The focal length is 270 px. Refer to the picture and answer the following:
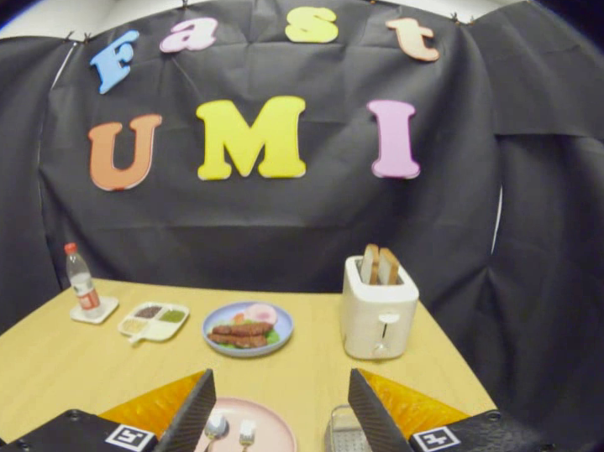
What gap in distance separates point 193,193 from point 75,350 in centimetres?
60.9

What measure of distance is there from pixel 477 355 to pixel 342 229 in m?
0.753

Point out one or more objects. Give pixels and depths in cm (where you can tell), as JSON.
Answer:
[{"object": "spoon", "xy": [207, 449], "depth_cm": 21.0}, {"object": "pink plate", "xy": [275, 451], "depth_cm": 22.2}, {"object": "wire cutlery holder", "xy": [347, 443]}, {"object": "worktop", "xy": [58, 362]}]

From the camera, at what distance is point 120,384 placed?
30.9 centimetres

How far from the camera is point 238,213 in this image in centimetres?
79.6

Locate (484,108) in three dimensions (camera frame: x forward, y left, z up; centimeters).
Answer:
(68.4, -62.8, 49.1)

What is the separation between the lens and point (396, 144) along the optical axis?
76.4 cm

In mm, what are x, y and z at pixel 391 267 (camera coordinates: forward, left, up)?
(485, -168, -86)

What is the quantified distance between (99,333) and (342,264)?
0.727 meters

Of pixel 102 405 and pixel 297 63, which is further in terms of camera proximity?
pixel 297 63

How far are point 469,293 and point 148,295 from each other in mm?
1069

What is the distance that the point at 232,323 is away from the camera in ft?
1.780

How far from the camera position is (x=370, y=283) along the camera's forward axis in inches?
19.44

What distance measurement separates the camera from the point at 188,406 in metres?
0.082

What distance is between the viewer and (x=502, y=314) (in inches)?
26.16

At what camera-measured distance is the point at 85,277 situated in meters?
0.486

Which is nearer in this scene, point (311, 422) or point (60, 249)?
point (311, 422)
